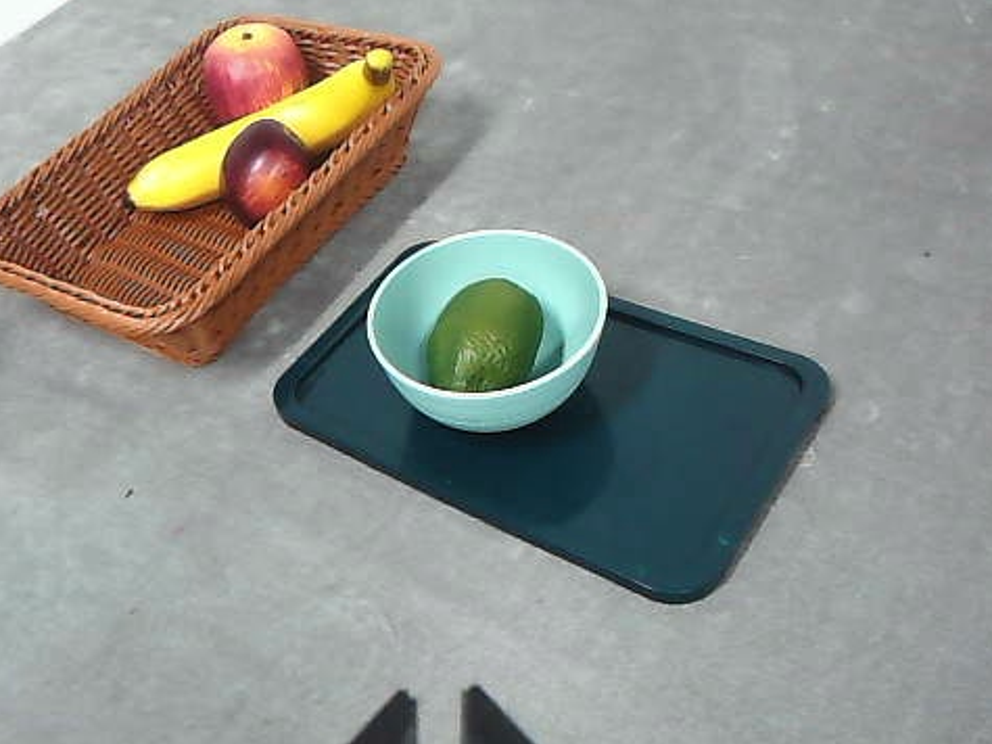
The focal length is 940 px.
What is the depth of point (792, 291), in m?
0.527
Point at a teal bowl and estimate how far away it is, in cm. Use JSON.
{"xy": [554, 385], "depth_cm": 43.8}
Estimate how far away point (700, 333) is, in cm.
50.8
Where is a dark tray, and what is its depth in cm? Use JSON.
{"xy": [700, 487], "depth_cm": 45.2}
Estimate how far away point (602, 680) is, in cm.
40.4
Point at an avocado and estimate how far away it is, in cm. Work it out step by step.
Position in the image: (485, 337)
Edges: (429, 335), (541, 335)
Size in the image = 541 − 429 = 112 px
Actual size ≈ 5.7 cm
Depth = focal length × actual size ÷ size in the image = 940 × 5.7 ÷ 112 = 47.8 cm
